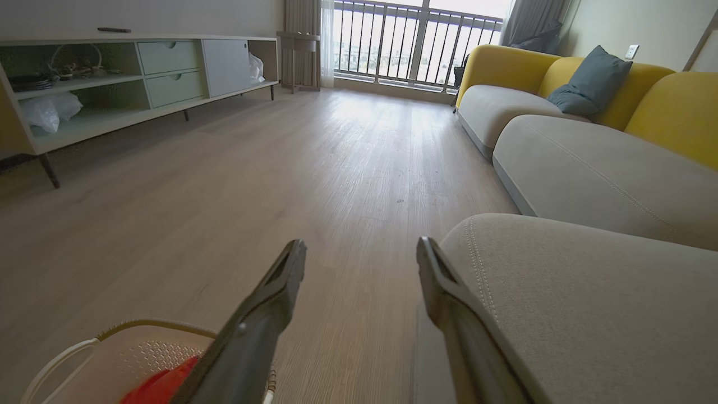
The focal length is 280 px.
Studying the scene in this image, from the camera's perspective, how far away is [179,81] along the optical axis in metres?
1.36

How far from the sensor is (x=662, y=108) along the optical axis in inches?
39.75

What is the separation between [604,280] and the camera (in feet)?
1.01

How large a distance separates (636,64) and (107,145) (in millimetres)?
2446

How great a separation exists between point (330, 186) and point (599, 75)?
4.411 ft

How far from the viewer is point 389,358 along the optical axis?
0.59 metres

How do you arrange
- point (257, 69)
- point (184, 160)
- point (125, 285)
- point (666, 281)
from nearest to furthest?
point (666, 281) → point (125, 285) → point (184, 160) → point (257, 69)

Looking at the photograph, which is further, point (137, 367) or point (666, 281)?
point (137, 367)

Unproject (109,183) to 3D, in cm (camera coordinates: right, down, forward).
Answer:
(-96.7, -7.5, 104.5)

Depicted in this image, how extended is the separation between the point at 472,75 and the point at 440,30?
3.189 ft

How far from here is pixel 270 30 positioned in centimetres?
259.5

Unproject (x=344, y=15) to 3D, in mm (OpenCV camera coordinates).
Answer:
(-159, -2003, 2940)

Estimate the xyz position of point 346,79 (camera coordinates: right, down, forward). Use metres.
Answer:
(-0.134, -1.375, 3.101)

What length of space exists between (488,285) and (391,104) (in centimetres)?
261.1

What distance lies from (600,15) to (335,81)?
2.36 m

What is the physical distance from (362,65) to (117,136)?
2.48 m

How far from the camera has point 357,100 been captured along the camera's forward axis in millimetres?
2700

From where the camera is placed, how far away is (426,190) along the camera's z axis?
1238 mm

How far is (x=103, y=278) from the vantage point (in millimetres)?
681

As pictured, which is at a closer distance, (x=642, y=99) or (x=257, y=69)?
(x=642, y=99)

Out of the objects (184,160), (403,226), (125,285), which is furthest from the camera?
(184,160)

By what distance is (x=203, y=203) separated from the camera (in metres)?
0.99

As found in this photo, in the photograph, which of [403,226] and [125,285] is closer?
[125,285]
